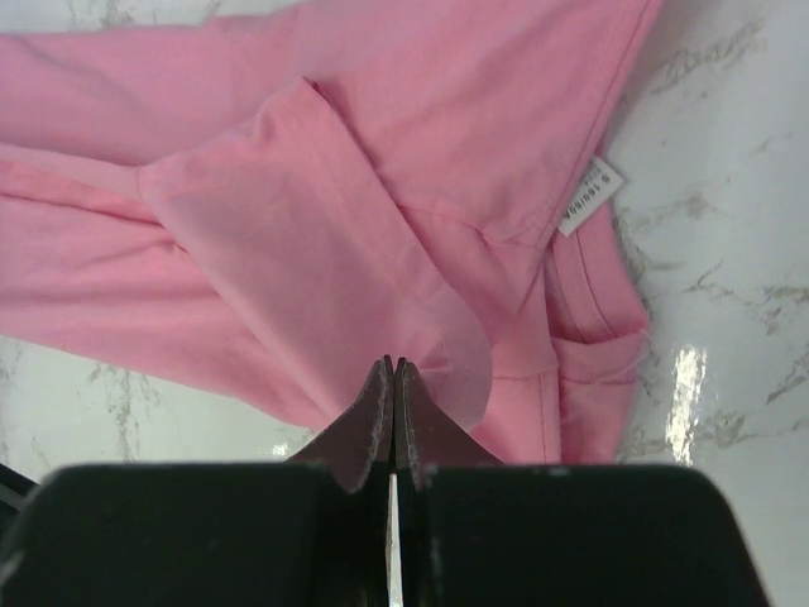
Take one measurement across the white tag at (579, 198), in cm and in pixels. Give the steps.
Actual size ≈ 2.6 cm
Opposite edges: (562, 216), (611, 168)
Size in pixels = √((611 - 562)² + (216 - 168)²) = 69 px
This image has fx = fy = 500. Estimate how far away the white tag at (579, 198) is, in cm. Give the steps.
Depth = focal length × actual size / size in pixels = 500 × 2.6 / 69 = 18.8 cm
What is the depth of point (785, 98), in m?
0.172
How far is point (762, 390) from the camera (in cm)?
17.5
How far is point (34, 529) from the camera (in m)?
0.032
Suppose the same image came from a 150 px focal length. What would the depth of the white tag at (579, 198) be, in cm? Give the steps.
Depth = focal length × actual size / size in pixels = 150 × 2.6 / 69 = 5.7 cm
